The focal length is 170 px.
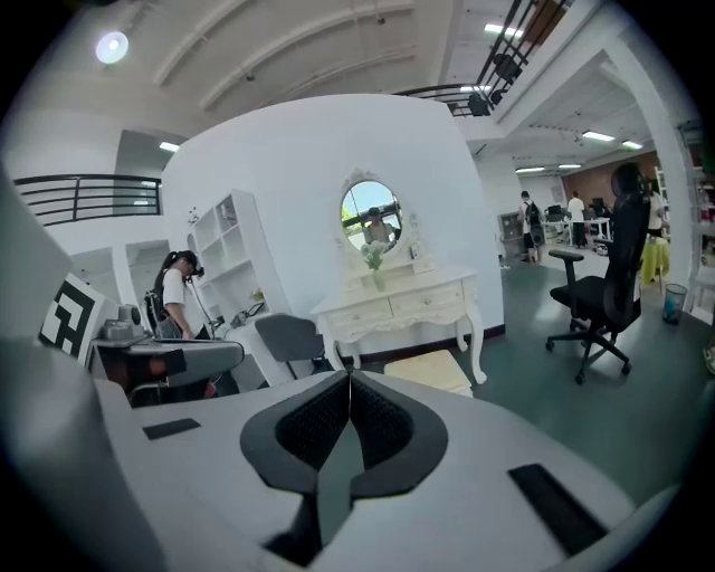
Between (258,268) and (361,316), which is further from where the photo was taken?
(258,268)

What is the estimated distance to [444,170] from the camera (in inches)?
40.81

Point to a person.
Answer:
[177,296]

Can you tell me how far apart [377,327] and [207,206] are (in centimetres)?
218.7

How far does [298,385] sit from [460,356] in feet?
5.034

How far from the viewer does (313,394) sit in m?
0.076

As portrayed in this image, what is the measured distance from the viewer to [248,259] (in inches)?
48.34

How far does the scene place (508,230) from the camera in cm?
312.3

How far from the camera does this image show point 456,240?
1.146m

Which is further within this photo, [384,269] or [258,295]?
[258,295]

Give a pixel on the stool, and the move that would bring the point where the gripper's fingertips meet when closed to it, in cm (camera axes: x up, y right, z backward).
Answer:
(432, 368), offset (-34.8, 37.8, -63.7)

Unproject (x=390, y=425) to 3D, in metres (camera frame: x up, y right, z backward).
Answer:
(-0.067, 0.016, -0.067)

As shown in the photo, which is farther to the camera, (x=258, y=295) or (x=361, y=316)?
(x=258, y=295)

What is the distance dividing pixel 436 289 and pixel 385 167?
0.963 m

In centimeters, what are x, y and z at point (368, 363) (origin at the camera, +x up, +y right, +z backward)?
(-73.1, 10.4, -151.5)

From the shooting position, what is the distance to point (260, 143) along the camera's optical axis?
1187mm

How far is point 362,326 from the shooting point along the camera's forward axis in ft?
3.224

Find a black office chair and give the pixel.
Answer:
(603, 292)

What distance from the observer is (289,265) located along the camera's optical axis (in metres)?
1.436

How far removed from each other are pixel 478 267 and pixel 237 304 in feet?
7.725

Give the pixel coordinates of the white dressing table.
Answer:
[399, 307]
